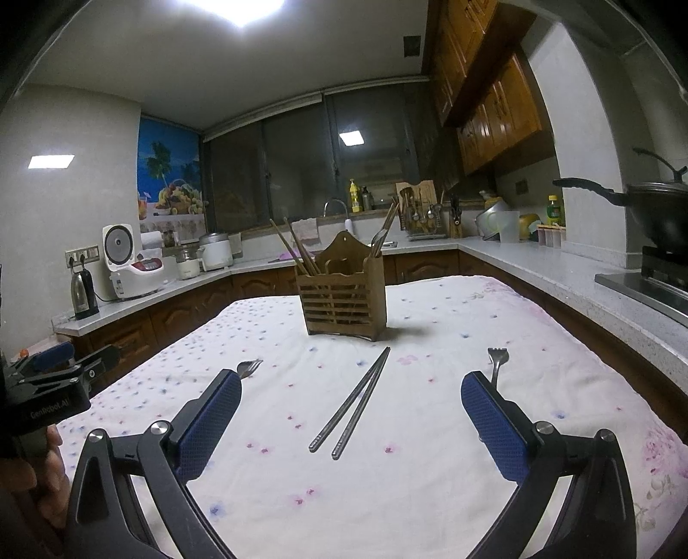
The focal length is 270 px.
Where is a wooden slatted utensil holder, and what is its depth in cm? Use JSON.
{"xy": [342, 299], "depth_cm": 44.8}
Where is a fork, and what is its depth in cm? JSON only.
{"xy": [498, 354], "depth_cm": 31.5}
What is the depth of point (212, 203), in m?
2.29
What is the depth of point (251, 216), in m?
2.27
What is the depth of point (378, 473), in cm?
17.7
